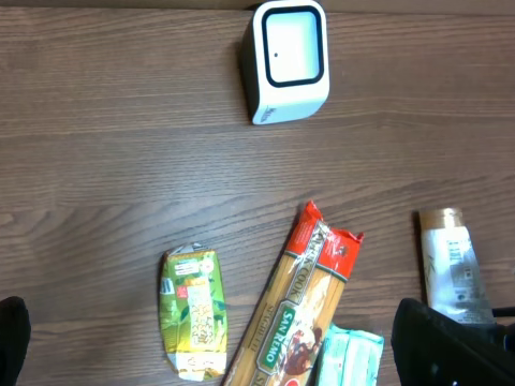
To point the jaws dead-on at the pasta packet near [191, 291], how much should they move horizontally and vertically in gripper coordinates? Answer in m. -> Move 0.016 m to the left and 0.185 m down.
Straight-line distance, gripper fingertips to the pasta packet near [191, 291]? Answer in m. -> 0.287 m, roughly.
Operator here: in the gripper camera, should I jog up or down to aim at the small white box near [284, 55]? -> I'd say up.
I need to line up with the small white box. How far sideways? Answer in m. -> Something like 0.088 m to the right.
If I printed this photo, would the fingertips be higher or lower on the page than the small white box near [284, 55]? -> In the photo, the fingertips appear lower than the small white box near [284, 55].
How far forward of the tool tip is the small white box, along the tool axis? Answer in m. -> It's 0.350 m.
